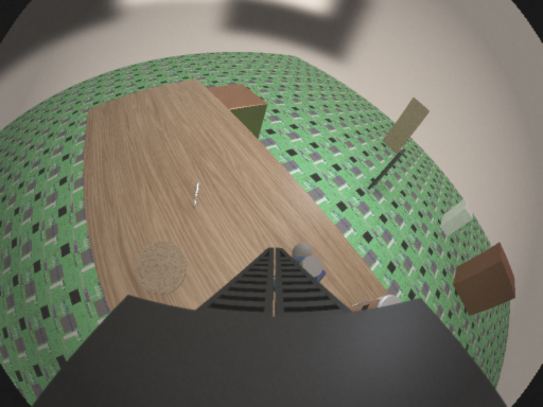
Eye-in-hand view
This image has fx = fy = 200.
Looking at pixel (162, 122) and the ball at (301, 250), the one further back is pixel (162, 122).
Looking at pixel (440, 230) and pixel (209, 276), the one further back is pixel (440, 230).
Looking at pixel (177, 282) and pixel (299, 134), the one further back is pixel (299, 134).
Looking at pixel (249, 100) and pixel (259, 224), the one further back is pixel (249, 100).
